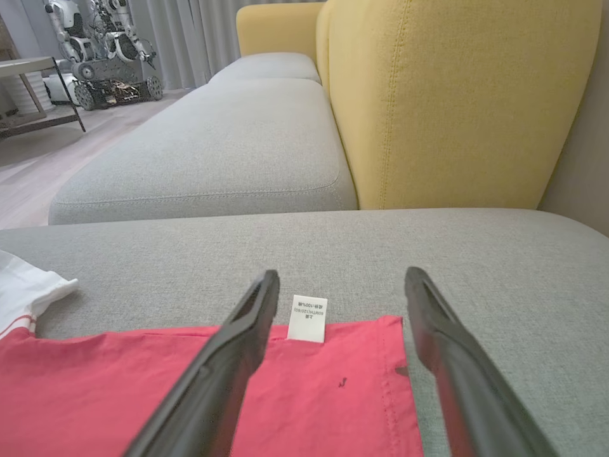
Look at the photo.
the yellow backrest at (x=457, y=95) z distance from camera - 0.409m
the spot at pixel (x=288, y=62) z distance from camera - 1.972m
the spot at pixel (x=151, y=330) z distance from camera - 0.237m
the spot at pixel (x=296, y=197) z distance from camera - 0.556m
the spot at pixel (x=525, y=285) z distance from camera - 0.258m
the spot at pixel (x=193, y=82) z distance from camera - 3.498m
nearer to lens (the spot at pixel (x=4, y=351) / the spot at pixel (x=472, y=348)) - the spot at pixel (x=472, y=348)
